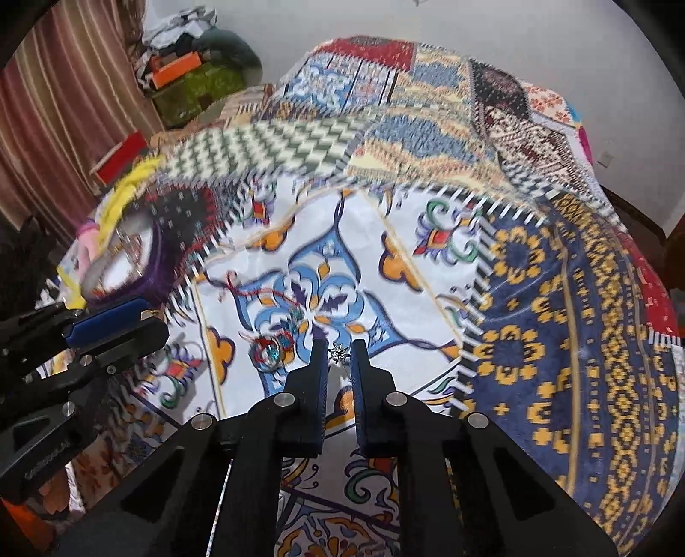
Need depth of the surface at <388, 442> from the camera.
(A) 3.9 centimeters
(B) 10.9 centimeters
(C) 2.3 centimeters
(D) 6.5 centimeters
(D)

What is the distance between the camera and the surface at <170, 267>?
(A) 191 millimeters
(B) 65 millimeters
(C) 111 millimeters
(A)

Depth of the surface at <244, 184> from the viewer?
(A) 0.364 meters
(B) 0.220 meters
(B)

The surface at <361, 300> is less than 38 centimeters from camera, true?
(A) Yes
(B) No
(A)

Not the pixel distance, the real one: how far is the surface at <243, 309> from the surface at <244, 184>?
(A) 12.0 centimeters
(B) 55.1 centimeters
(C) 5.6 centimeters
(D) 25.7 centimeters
(A)

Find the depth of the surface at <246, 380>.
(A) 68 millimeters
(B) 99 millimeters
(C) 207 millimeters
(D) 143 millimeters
(D)

